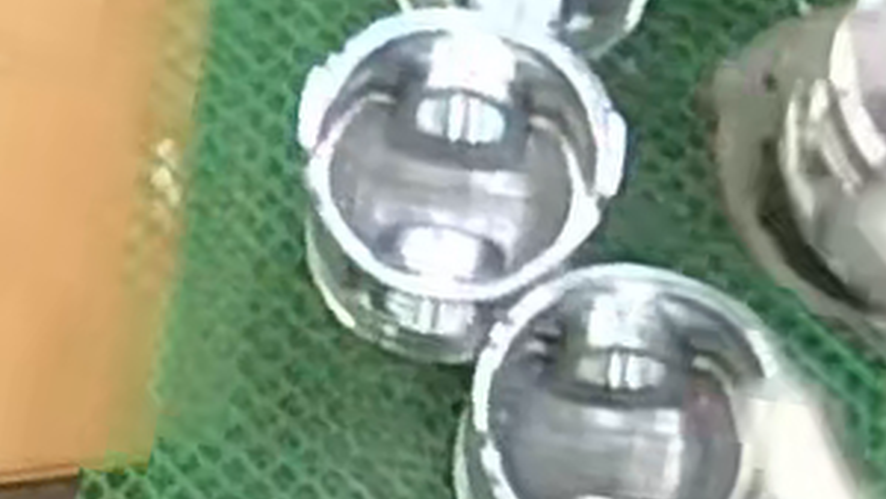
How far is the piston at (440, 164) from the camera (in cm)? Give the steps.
Edge pixels: (460, 8), (460, 364)
Real size ≈ 11.1 cm
Size in pixels = 364 - 8 = 356 px
Focal length ≈ 1720 px
Distance = focal length · real size / size in pixels = 1720 · 11.1 / 356 = 53.6 cm
